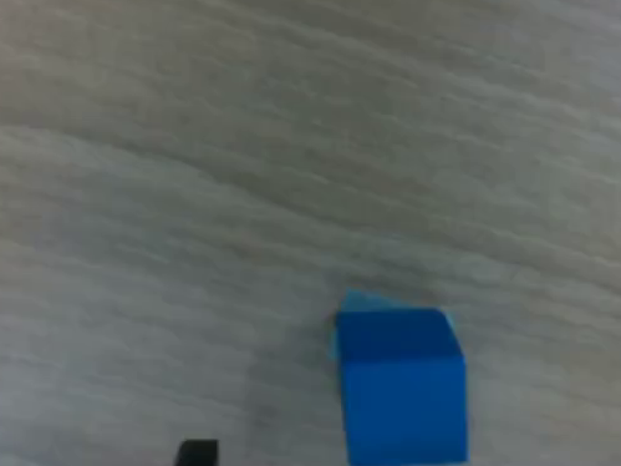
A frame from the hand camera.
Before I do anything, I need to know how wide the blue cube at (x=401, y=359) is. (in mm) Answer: 26
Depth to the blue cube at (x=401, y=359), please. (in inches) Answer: 6
